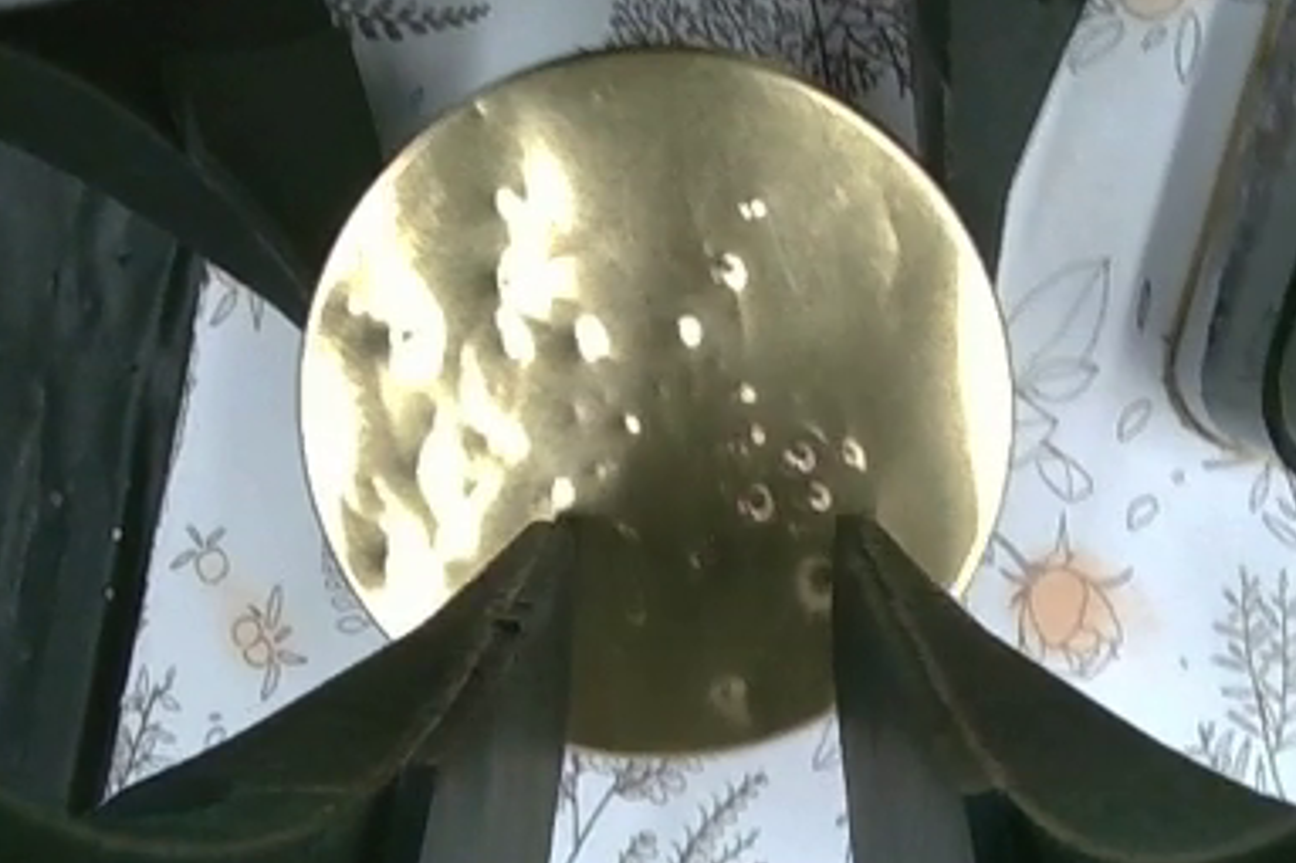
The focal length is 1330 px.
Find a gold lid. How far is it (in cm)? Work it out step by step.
Position in the image: (658, 299)
Endpoints: (354, 217), (966, 571)
Size in the image = √((966 - 354)² + (571 - 217)²) = 707 px
Actual size ≈ 8.0 cm
Distance from the camera = focal length · actual size / size in the image = 1330 · 8.0 / 707 = 15.0 cm
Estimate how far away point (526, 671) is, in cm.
10.8
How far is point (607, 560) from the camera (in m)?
0.153
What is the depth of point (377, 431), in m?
0.152
